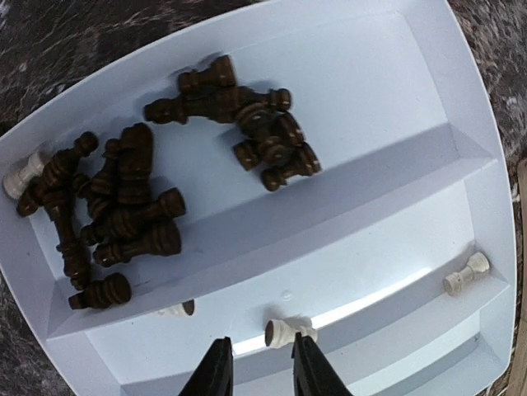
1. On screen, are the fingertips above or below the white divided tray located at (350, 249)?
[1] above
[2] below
2
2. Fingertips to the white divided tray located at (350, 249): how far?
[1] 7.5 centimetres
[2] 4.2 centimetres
1
